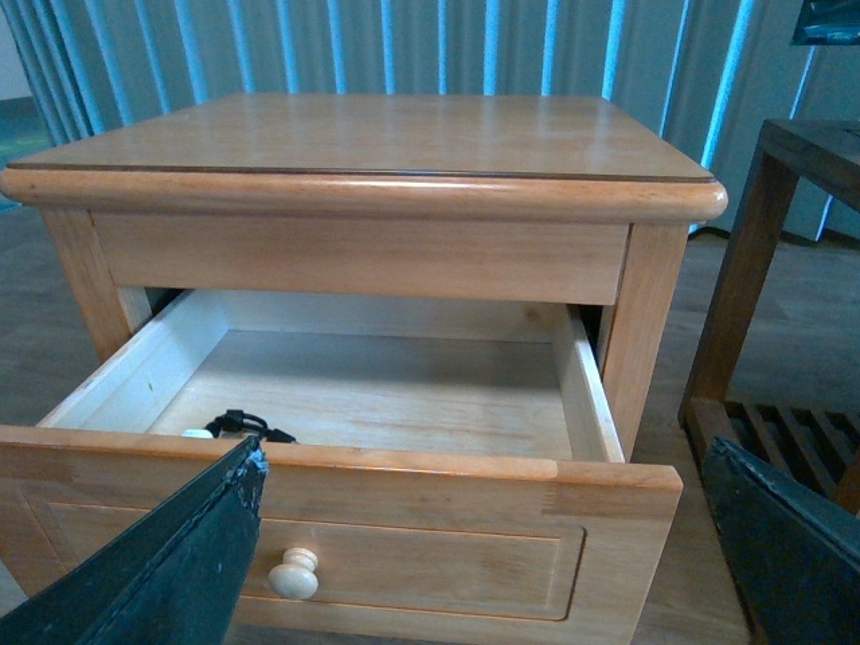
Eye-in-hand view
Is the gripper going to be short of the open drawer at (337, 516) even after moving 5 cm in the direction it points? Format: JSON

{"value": true}

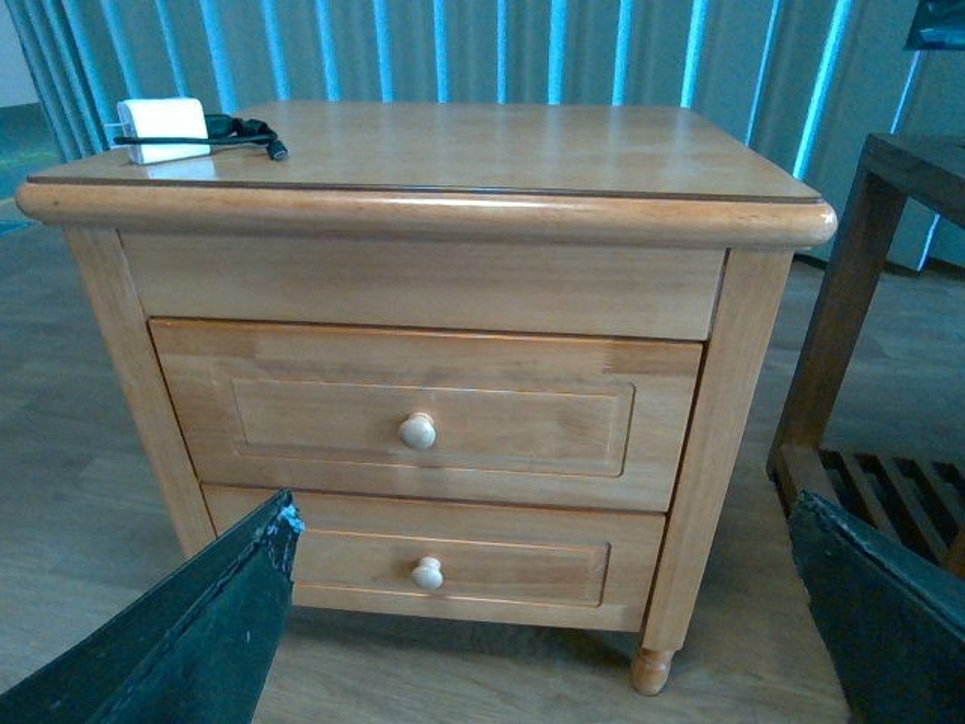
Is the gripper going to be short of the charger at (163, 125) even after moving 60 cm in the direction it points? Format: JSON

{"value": false}

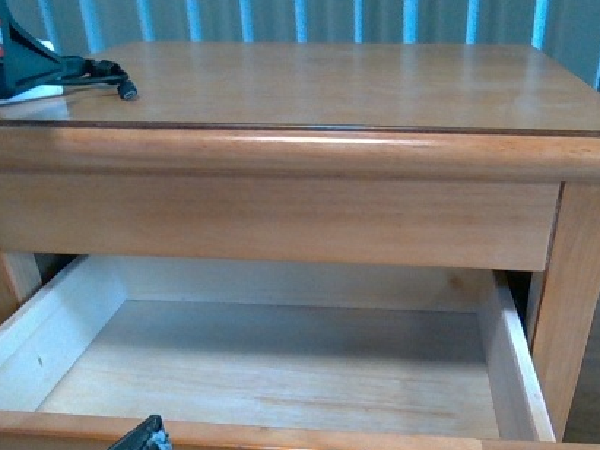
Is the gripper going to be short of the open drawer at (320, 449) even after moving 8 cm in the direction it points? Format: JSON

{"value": true}

